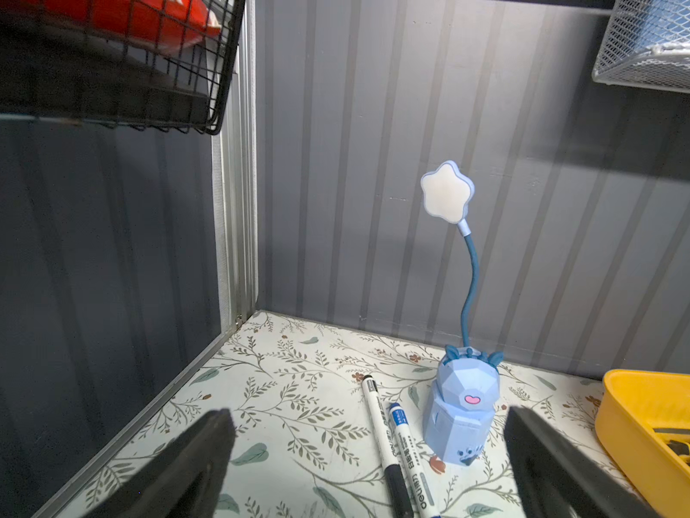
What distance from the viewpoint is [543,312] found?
0.412m

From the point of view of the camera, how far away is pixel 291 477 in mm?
252

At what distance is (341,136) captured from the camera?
15.54 inches

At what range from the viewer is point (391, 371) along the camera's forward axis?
376 mm

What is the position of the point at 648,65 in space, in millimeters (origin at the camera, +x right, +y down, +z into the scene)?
(263, -157, 232)

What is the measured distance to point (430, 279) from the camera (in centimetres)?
43.6

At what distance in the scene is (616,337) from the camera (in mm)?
398

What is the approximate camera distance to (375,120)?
0.379 m

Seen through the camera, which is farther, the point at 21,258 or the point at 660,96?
the point at 660,96

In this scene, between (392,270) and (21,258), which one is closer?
(21,258)

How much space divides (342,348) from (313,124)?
11.45 inches

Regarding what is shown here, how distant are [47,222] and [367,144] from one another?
1.048 feet

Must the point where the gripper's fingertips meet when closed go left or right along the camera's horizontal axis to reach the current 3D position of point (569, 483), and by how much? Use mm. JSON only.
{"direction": "right", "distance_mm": 45}

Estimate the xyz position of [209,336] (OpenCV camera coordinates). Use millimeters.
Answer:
(-195, 106, 437)

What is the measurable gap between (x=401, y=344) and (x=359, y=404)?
13.1cm

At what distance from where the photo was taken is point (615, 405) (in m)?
0.286

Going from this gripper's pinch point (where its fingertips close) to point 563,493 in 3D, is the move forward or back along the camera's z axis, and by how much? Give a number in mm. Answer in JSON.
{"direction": "back", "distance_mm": 30}

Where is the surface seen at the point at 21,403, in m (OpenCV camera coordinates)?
(-0.234, 0.099, 0.228)

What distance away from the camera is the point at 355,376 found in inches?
14.25

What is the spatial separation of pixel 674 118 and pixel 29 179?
60.4 centimetres

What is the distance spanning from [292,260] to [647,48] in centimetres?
44.7

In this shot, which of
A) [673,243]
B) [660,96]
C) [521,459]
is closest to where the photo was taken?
[521,459]

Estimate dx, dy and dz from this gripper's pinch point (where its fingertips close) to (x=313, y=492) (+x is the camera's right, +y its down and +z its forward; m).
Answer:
(-0.032, 0.131, 0.148)

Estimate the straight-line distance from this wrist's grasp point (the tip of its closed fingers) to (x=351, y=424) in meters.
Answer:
0.234

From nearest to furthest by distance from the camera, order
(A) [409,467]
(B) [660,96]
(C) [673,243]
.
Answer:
(A) [409,467]
(B) [660,96]
(C) [673,243]

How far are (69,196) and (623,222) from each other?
22.75 inches
